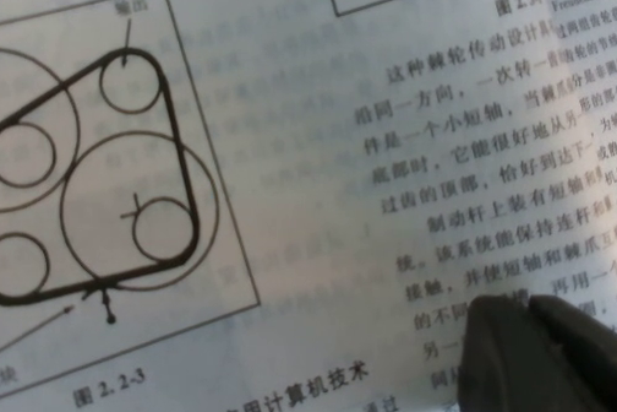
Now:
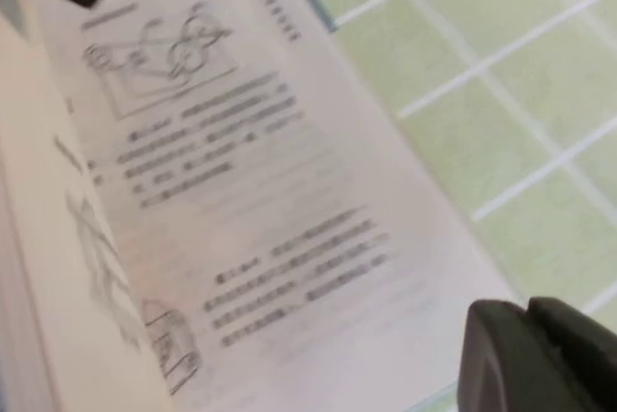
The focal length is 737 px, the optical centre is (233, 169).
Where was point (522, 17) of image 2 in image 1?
out of view
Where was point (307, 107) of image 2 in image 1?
out of view
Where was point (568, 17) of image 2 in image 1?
out of view
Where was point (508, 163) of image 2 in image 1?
out of view
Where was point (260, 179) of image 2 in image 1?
out of view
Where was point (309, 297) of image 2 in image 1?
out of view
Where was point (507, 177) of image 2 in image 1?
out of view
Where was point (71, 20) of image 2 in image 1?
out of view
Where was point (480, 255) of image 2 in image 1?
out of view
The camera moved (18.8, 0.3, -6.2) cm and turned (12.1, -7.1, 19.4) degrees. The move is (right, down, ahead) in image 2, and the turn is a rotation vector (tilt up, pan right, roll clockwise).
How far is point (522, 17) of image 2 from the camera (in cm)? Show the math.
Match in image 1: out of view, so can't triangulate
Estimated depth: about 27.3 cm
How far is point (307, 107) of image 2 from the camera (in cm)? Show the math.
Match in image 1: out of view, so can't triangulate
Estimated depth: about 24.3 cm
